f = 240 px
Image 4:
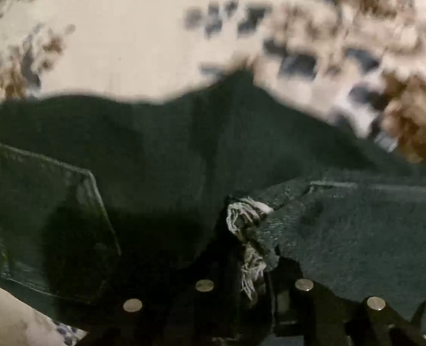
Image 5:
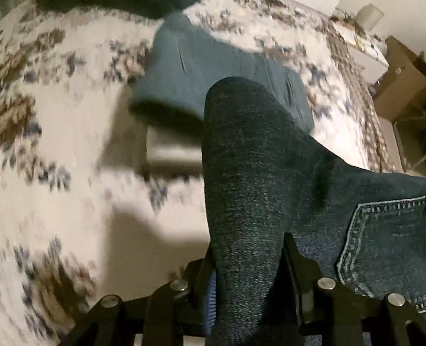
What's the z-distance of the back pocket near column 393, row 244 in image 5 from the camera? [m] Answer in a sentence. The back pocket near column 393, row 244 in image 5 is at a depth of 0.149 m.
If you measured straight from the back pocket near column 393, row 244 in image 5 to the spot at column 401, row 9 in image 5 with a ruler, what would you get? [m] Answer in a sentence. The segment joining the back pocket near column 393, row 244 in image 5 and the spot at column 401, row 9 in image 5 has a length of 1.921 m.
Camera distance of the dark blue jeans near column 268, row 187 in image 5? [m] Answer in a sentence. The dark blue jeans near column 268, row 187 in image 5 sits 0.124 m from the camera.
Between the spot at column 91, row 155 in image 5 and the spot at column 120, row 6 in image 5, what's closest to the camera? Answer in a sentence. In the comparison between the spot at column 91, row 155 in image 5 and the spot at column 120, row 6 in image 5, the closer to the camera is the spot at column 91, row 155 in image 5.
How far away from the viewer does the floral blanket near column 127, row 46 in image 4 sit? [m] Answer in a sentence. From where the picture was taken, the floral blanket near column 127, row 46 in image 4 is about 0.186 m away.
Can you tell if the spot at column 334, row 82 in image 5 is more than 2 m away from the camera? No.
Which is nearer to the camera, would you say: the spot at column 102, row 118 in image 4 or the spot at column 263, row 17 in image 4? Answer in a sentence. Depth-wise, of the spot at column 102, row 118 in image 4 and the spot at column 263, row 17 in image 4, the nearer is the spot at column 102, row 118 in image 4.
